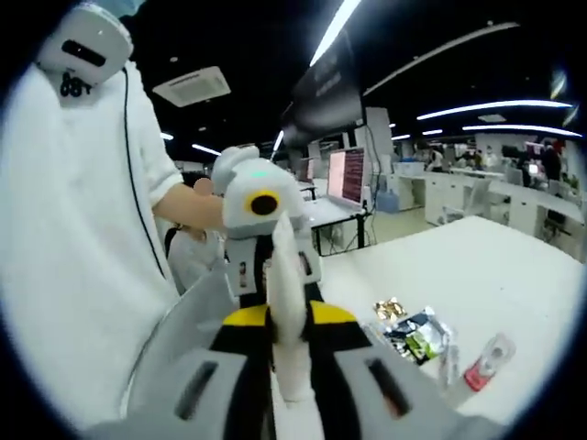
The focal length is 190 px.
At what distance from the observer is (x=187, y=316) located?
235mm

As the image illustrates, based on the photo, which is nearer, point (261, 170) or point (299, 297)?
point (299, 297)

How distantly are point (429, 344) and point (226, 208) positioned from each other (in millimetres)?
397

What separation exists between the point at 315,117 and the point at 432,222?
2.71 meters

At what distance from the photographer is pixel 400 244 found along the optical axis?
650 mm

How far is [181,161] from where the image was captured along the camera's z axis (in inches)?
179.62

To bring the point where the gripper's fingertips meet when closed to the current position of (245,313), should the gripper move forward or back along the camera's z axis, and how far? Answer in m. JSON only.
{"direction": "back", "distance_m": 0.033}

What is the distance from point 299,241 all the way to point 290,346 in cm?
10.7

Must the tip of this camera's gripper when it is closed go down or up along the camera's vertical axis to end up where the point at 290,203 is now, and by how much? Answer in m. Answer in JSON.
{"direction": "up", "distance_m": 0.069}

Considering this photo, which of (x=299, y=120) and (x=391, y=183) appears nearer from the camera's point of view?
(x=299, y=120)

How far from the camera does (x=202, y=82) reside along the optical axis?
2.00 metres

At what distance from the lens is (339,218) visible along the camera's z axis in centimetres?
66.9

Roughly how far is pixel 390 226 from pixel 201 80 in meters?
3.57

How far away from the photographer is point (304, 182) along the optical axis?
1.71 m

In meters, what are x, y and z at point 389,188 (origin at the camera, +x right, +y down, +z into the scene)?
(1.995, -0.629, 3.541)

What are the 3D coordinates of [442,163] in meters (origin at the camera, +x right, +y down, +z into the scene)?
(3.970, -1.462, 3.750)

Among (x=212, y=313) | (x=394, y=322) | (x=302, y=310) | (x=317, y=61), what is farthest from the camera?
(x=317, y=61)

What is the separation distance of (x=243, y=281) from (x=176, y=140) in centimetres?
557.4

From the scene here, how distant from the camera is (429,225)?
95.93 inches

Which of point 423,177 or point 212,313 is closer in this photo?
point 212,313

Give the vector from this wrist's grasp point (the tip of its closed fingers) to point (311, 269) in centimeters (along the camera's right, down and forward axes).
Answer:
(0.6, -1.0, 4.0)

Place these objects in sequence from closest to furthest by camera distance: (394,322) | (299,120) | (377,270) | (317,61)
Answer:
(394,322) → (377,270) → (317,61) → (299,120)

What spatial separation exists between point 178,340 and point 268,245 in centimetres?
19.7

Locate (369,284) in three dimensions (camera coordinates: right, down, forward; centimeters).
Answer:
(20.9, 17.7, 46.9)

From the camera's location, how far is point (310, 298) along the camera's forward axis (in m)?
0.15

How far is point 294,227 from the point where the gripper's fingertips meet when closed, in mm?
74

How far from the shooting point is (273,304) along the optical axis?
0.10 metres
